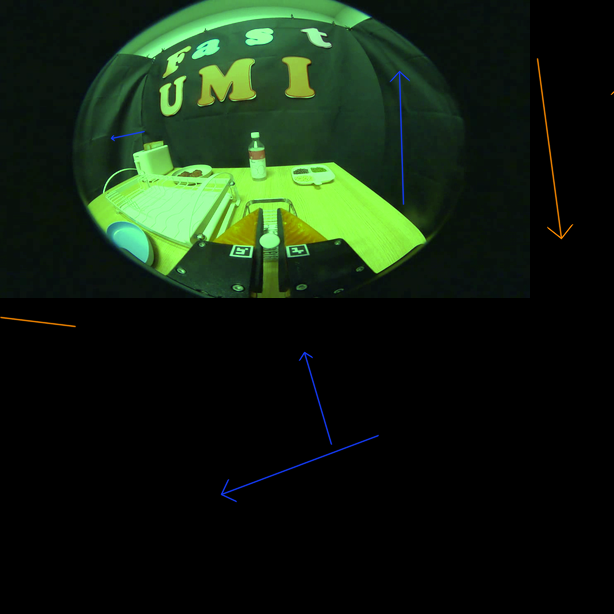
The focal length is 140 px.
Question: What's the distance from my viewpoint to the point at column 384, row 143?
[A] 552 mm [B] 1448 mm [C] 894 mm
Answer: [A] 552 mm

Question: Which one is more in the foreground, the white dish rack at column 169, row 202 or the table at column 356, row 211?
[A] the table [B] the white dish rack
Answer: [A] the table

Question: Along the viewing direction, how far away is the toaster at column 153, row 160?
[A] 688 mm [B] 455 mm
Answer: [B] 455 mm

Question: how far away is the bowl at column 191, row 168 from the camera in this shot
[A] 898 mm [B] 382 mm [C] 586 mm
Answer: [C] 586 mm

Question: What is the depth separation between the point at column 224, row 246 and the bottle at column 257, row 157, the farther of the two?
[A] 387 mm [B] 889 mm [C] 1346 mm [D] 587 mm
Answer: [A] 387 mm

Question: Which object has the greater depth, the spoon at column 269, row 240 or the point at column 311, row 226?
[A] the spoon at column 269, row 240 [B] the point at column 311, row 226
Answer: [B] the point at column 311, row 226

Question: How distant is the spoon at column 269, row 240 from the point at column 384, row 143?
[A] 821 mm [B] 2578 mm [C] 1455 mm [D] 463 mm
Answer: [A] 821 mm

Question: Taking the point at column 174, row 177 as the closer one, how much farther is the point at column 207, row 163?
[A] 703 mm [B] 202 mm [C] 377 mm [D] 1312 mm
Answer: [C] 377 mm

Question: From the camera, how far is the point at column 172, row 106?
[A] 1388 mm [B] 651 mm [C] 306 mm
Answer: [B] 651 mm

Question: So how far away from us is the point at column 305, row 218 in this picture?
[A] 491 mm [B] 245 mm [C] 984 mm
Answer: [B] 245 mm

